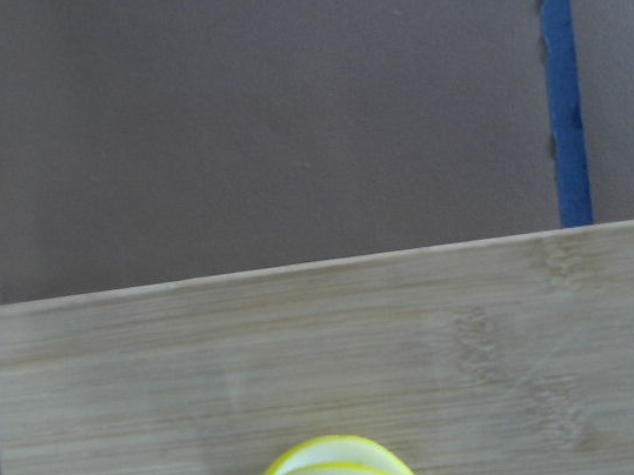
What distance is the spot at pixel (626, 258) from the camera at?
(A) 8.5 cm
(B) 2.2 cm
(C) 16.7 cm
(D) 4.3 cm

C

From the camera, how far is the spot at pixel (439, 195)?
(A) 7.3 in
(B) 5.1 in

A

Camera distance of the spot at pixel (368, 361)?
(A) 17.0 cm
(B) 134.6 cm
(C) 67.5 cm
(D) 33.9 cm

A

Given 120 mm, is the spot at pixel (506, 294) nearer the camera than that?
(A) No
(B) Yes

A

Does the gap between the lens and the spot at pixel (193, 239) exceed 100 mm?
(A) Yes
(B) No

A

